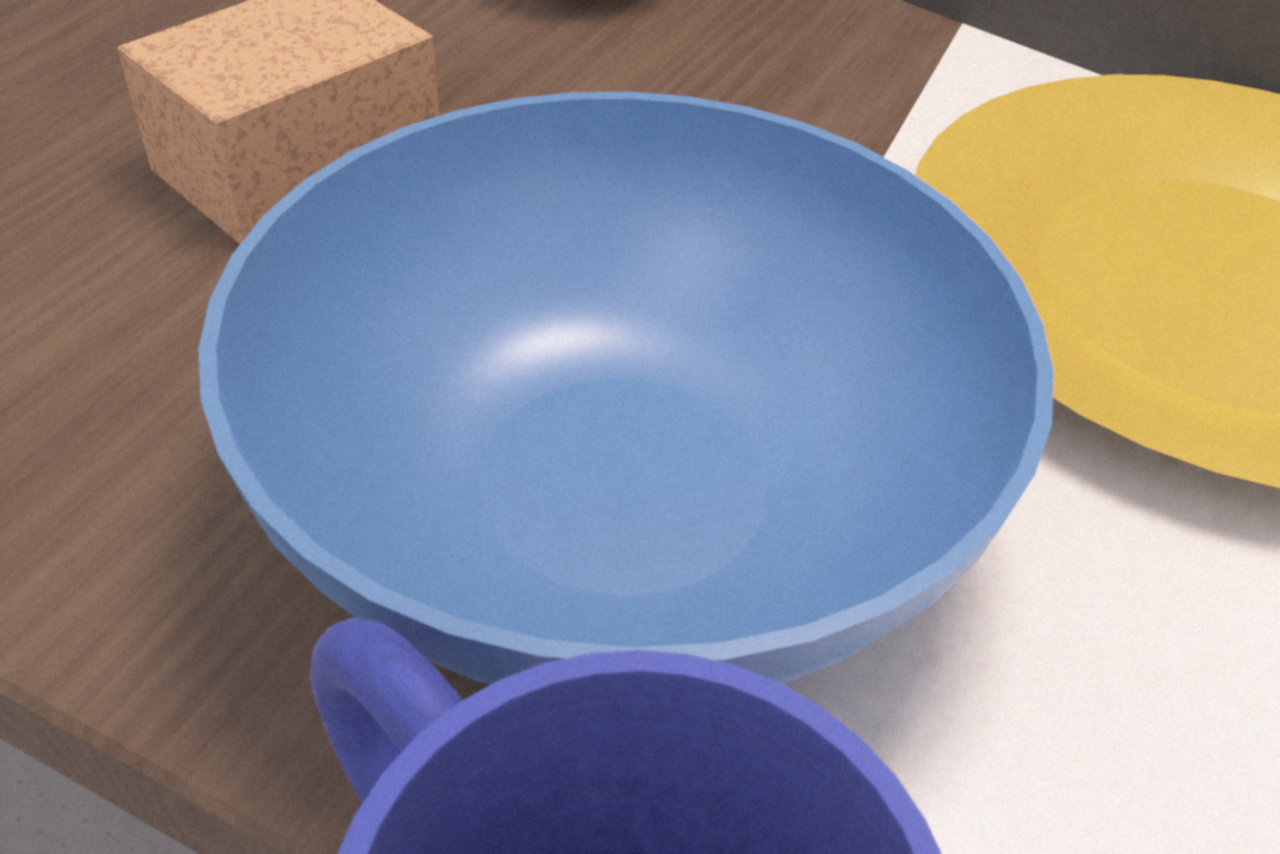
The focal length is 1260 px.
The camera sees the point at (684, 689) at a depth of 0.153m.
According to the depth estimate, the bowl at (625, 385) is 0.293m from the camera.
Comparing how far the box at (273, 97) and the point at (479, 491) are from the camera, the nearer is the point at (479, 491).
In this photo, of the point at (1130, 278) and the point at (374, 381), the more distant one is the point at (1130, 278).
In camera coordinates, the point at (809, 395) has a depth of 0.287m.
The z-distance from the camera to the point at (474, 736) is 0.147m.
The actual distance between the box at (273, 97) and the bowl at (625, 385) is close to 0.114m.
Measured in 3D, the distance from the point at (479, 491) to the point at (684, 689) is 0.123m.
